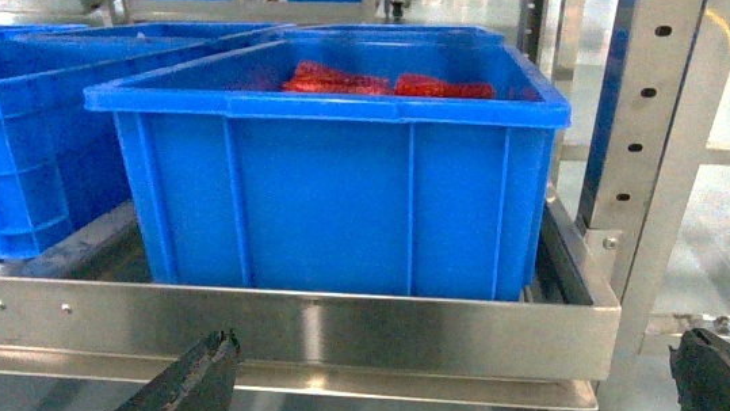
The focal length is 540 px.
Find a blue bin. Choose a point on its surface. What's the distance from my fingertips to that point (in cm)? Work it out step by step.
Where the fingertips would meet: at (450, 348), depth ≈ 10.1 cm
Blue bin: at (347, 194), depth ≈ 40.4 cm
Forward = object depth - fingertip depth = 40.4 - 10.1 = 30.3 cm
Right of the fingertips ≈ -5.0 cm
Down from the fingertips ≈ -4.5 cm
Total distance = √(forward² + right² + down²) = √(30.3² + (-5.0)² + (-4.5)²) = 31.0 cm
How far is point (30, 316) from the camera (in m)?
0.453
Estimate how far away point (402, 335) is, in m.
0.430
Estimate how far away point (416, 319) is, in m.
0.422
